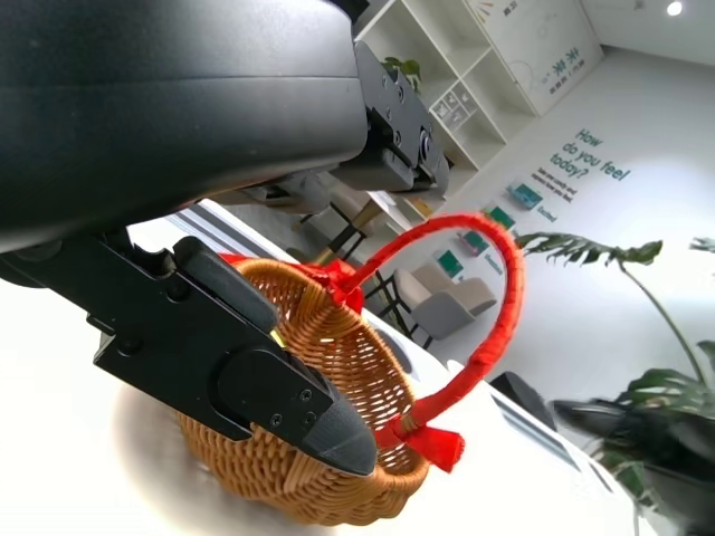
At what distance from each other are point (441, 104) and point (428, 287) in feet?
5.393

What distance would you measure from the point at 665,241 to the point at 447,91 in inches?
81.87

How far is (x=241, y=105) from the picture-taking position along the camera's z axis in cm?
6.7

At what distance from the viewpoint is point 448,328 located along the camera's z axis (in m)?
2.931

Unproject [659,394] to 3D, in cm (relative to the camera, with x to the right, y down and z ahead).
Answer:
(105.3, 45.1, 155.8)

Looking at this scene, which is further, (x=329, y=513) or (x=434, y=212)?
(x=434, y=212)

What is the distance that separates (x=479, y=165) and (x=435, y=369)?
3.584 meters

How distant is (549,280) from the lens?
302.5cm

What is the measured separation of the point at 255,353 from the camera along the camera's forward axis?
0.307ft

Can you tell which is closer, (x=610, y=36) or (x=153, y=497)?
(x=153, y=497)

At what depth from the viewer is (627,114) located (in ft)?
10.593

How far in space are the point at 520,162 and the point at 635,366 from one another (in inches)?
77.03

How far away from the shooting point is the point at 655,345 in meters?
2.420

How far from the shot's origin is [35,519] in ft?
0.610

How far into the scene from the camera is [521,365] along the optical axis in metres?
2.879

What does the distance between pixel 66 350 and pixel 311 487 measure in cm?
16.1

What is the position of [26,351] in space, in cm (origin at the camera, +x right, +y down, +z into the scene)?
(-18.0, 4.4, 23.4)

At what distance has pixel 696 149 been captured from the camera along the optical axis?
9.043 ft

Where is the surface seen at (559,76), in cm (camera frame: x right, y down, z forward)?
(165.3, -162.1, 371.1)

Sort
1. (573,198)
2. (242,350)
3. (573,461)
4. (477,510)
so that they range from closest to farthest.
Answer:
(242,350) < (477,510) < (573,461) < (573,198)

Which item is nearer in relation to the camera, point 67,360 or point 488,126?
point 67,360

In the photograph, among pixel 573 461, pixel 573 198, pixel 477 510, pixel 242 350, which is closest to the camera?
pixel 242 350

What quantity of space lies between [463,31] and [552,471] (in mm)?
3734
